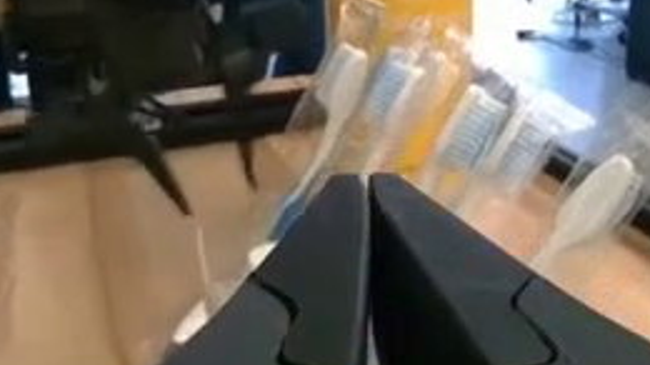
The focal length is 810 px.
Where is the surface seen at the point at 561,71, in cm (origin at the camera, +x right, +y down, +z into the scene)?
(105.2, -50.2, 363.0)

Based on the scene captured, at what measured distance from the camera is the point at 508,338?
2.59 inches

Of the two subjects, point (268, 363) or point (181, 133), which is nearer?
point (268, 363)

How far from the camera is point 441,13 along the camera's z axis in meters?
0.543

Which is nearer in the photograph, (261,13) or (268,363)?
(268,363)

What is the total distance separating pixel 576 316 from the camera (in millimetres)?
70

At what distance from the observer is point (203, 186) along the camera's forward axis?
2.116ft

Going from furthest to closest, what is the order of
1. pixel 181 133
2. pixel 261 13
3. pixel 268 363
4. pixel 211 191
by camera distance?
pixel 181 133 > pixel 211 191 > pixel 261 13 > pixel 268 363

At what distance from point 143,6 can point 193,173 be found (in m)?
0.245

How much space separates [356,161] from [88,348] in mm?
200

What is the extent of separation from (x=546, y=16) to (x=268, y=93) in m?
3.817

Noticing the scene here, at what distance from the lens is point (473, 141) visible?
11.70 inches

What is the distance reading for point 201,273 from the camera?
0.524 m

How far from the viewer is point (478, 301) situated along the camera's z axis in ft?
0.236

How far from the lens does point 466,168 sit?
0.299 metres

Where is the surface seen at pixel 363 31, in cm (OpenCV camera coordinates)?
(1.7, -6.8, 35.9)

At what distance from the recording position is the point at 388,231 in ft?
0.292

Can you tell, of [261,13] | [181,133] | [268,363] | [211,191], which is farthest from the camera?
[181,133]

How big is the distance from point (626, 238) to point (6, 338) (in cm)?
38.6

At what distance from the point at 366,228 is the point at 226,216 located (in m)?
0.514

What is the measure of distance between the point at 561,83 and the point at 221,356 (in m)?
3.567

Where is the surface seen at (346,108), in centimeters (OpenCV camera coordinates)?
(0.9, -3.1, 34.0)
